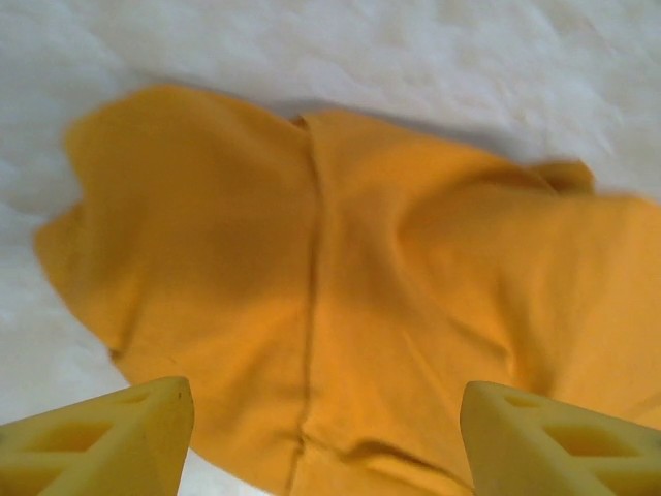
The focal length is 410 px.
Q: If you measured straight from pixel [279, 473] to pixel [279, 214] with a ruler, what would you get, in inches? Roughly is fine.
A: About 5 in.
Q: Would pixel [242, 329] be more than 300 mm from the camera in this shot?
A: No.
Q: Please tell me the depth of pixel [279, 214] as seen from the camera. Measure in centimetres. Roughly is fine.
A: About 19 cm.
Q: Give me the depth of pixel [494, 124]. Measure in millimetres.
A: About 258 mm.
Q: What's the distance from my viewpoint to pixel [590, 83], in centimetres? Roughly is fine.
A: About 28 cm.
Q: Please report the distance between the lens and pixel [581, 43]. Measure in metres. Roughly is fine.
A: About 0.28 m.
